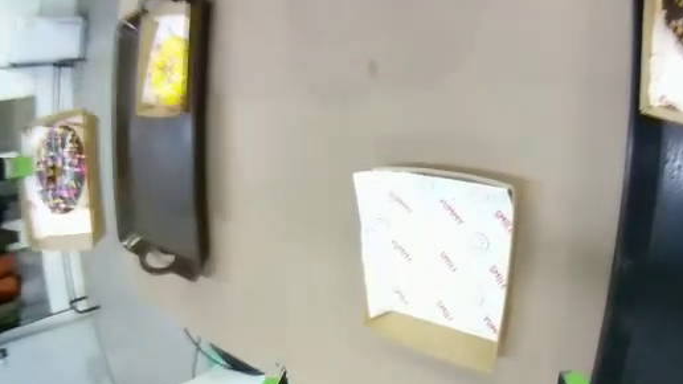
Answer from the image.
**How far from the camera would you say the paper-lined box at [434, 228] is? I need it in millimeters.**
roughly 387mm

**Edge to edge, how wide is the paper-lined box at [434, 228]? I need it in millimeters.**
roughly 123mm

